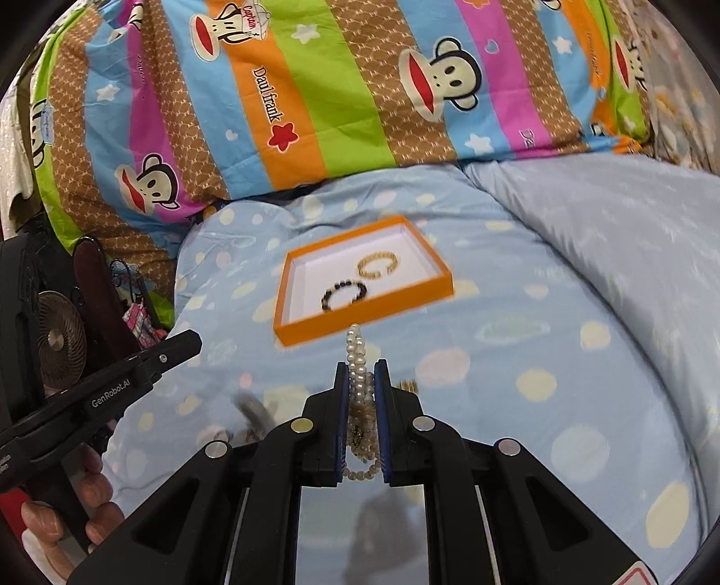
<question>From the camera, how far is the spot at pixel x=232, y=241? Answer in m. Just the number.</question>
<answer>0.635</answer>
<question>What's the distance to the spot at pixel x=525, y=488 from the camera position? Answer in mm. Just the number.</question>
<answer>49</answer>
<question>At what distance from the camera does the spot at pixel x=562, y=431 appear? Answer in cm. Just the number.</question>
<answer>14.7</answer>
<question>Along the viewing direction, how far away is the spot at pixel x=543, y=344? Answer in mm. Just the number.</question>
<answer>211</answer>
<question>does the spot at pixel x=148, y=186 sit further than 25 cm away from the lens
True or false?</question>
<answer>true</answer>
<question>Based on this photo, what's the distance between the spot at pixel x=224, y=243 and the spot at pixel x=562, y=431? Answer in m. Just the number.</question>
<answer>0.738</answer>
